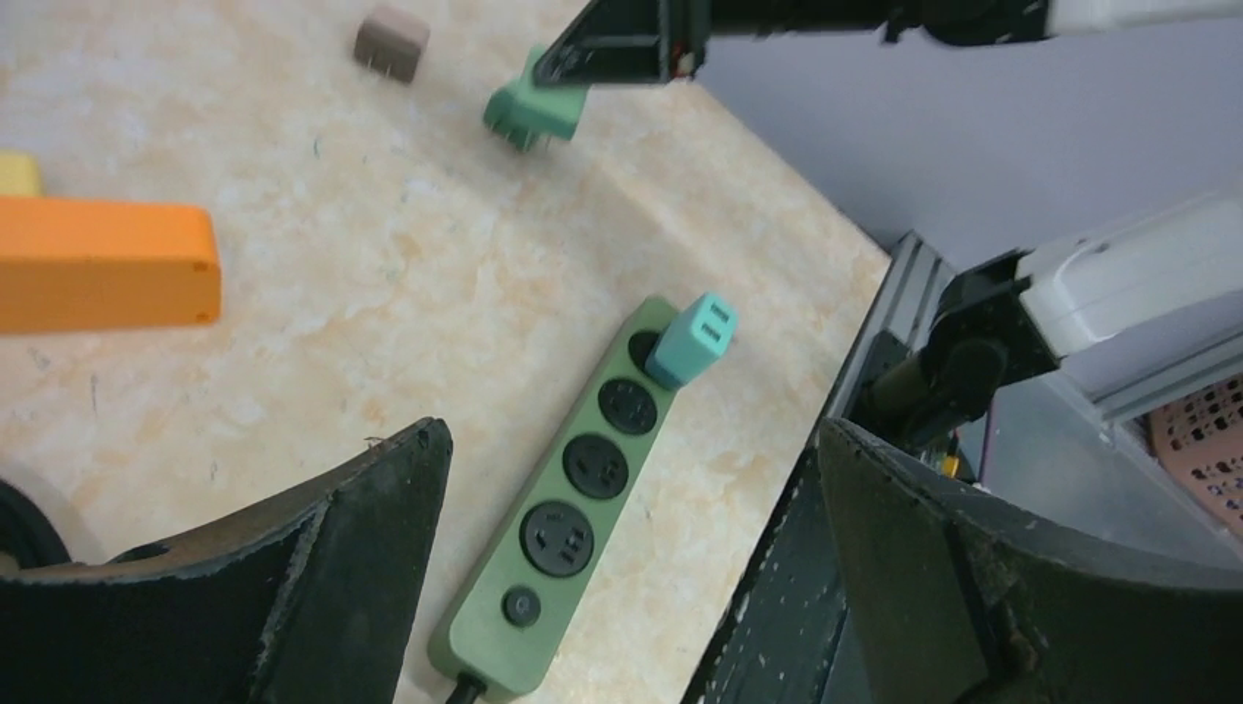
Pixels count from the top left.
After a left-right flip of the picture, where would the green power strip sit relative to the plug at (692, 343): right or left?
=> Right
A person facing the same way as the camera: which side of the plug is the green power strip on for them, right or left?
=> Left
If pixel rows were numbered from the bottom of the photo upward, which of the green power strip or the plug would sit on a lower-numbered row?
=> The green power strip
